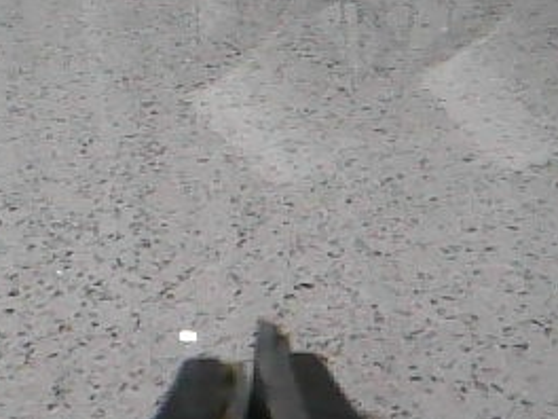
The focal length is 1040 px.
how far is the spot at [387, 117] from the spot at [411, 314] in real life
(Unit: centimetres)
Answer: Straight line: 10.9 centimetres.
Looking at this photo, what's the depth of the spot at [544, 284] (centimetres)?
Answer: Its depth is about 25.5 centimetres.
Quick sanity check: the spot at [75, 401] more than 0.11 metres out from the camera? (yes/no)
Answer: Yes.
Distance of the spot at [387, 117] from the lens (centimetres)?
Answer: Looks like 34.0 centimetres.
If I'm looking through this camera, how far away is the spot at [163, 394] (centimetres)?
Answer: 22.2 centimetres from the camera.
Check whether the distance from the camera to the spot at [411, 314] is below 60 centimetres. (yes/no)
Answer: Yes.
